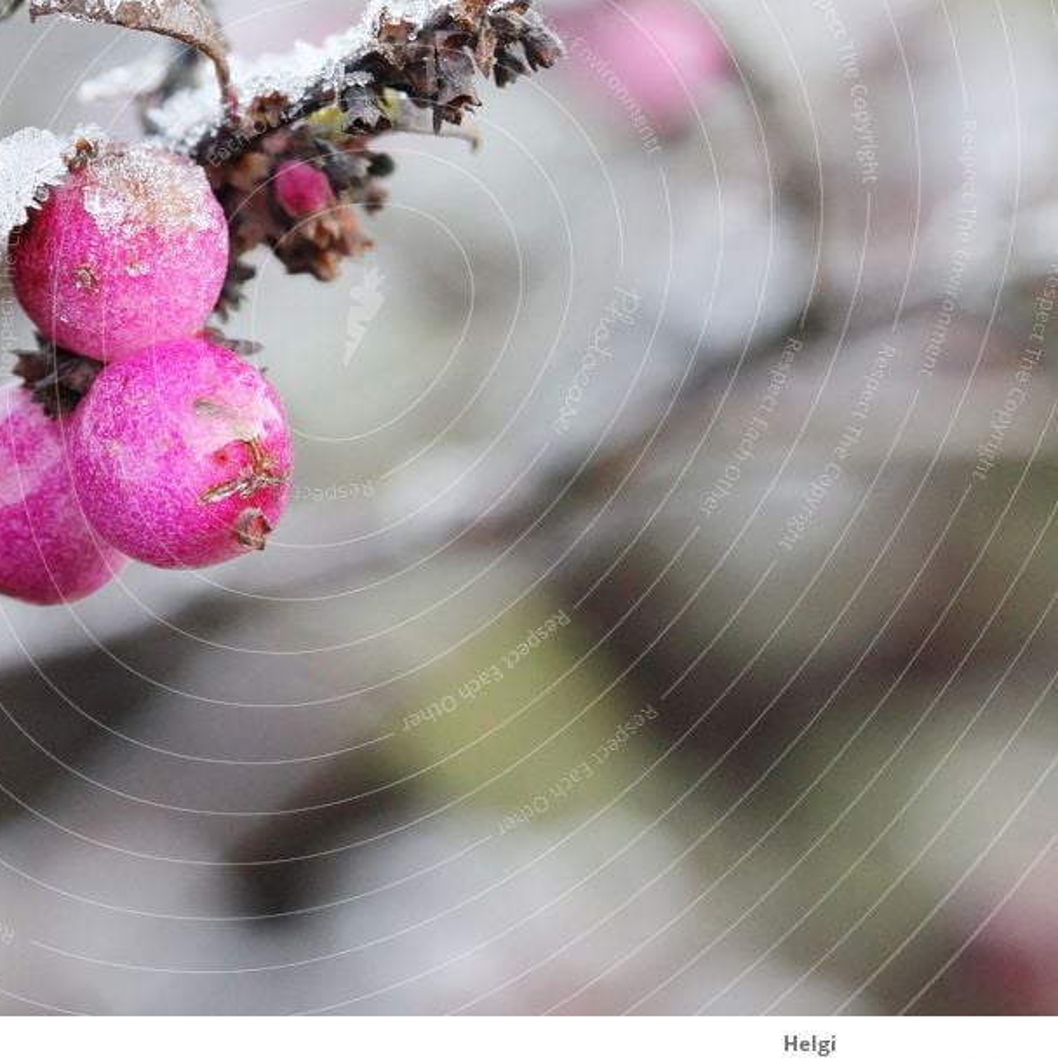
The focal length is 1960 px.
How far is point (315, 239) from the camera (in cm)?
8.5
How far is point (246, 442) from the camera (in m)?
0.077
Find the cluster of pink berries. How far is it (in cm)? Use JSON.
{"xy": [136, 413], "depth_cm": 7.7}
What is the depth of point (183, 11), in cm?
7.7
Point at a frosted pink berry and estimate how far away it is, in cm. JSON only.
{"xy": [181, 455], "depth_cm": 7.6}
